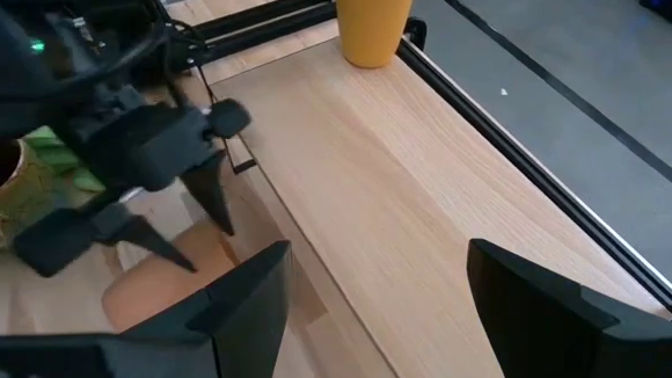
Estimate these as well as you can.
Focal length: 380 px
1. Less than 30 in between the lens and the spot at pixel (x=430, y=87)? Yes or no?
Yes.
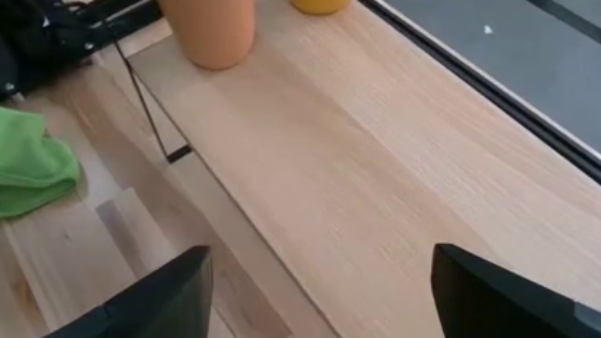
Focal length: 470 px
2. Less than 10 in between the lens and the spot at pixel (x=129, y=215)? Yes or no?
No.
